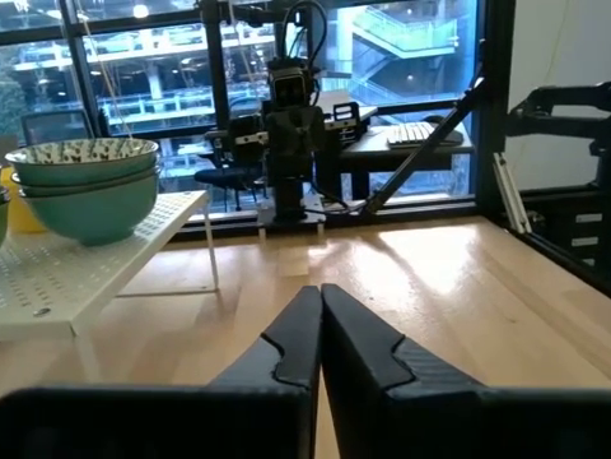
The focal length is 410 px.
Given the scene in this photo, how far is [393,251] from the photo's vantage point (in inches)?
25.75

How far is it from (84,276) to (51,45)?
343.8 centimetres

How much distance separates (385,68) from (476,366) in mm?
3211

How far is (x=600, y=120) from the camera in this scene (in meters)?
0.77

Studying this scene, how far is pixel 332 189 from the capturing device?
124.1 cm

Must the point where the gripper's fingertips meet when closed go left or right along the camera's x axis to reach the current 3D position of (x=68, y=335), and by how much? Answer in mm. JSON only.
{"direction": "left", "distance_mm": 144}

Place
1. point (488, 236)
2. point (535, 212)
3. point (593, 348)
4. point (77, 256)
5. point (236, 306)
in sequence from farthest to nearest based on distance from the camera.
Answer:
1. point (535, 212)
2. point (488, 236)
3. point (236, 306)
4. point (593, 348)
5. point (77, 256)

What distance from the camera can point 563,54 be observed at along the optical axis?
2729 millimetres

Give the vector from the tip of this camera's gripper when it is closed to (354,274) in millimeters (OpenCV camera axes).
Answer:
(65, 43, 474)

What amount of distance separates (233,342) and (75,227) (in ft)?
0.67

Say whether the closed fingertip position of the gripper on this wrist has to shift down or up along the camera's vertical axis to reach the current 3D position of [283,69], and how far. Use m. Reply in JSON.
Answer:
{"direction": "up", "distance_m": 0.269}

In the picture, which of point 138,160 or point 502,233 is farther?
point 502,233

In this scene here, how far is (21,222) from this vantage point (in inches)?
16.50

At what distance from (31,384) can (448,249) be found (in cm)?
56.8

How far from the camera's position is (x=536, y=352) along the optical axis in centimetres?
39.4

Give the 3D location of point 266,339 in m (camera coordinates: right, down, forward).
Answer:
(-0.007, 0.020, 0.073)

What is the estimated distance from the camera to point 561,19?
8.762ft

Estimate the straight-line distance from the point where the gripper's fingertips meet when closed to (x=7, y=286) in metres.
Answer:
0.28

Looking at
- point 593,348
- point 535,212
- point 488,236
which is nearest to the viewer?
point 593,348

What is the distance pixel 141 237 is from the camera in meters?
0.37

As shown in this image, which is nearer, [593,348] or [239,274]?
[593,348]

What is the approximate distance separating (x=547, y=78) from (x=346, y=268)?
284.2 cm

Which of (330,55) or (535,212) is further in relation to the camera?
(330,55)

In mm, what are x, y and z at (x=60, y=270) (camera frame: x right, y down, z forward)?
(-190, 32, 306)

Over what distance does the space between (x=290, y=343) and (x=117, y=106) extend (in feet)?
11.54

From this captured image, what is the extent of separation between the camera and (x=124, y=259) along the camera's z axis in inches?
12.59

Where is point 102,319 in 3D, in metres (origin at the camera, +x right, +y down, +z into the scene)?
(-0.261, 0.116, 0.512)
